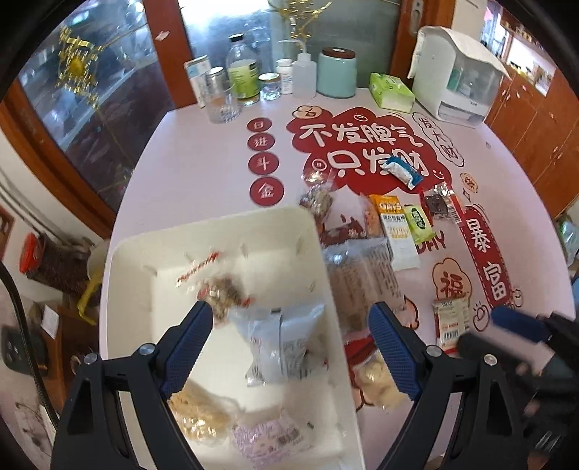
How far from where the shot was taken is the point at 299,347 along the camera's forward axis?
188 millimetres

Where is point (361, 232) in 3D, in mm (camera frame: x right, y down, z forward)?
(103, -18, 302)

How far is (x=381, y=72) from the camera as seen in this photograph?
51.6 cm

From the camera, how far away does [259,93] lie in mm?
484

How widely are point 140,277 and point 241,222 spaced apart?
169 mm

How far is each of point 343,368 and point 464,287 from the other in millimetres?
251

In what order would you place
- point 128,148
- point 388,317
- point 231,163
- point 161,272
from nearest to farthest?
point 388,317, point 161,272, point 231,163, point 128,148

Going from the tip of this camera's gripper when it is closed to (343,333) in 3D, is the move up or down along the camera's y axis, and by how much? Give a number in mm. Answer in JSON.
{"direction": "down", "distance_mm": 62}

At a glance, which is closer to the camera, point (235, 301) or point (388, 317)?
point (388, 317)

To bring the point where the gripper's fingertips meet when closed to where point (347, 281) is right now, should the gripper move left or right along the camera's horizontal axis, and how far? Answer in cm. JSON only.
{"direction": "right", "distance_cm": 6.5}

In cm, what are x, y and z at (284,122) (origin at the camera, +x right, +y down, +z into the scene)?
(-0.8, -27.3, 44.1)

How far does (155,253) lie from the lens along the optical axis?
9.91 inches

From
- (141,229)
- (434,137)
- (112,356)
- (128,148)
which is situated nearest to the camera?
(112,356)

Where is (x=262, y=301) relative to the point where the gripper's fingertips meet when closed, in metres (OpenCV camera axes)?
(-0.032, 0.035, 0.139)

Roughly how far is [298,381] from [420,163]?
1.456 ft

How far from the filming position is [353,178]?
35.8cm

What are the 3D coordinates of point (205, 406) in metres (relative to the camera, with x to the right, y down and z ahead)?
(-0.094, 0.183, 0.191)

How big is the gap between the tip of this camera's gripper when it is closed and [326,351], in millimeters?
130

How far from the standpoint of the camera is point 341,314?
228 mm

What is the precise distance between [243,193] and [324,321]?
0.777 feet

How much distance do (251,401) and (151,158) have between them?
518 millimetres

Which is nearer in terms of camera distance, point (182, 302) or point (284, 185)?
point (182, 302)

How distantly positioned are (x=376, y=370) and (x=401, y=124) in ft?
1.757

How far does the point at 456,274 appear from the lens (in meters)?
0.272

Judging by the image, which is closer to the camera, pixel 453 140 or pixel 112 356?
pixel 112 356

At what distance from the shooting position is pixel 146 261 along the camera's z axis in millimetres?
259

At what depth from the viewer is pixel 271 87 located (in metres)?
0.471
